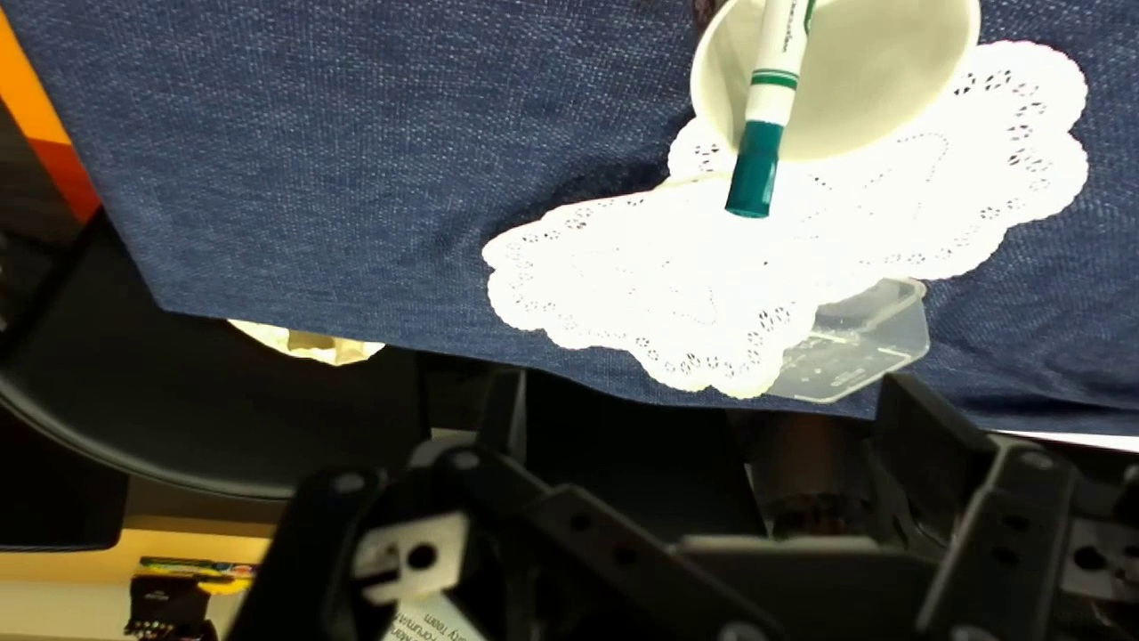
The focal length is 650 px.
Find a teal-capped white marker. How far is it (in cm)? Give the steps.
Position in the image: (770, 103)
Endpoints: (746, 102), (791, 111)
Apparent span = √((791 - 746)² + (111 - 102)²) = 46 px
Real span ≈ 1.6 cm
Distance = focal length · real span / apparent span = 650 · 1.6 / 46 = 22.6 cm
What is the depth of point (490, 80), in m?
0.340
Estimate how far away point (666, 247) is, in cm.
45.1
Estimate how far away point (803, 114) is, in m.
0.260
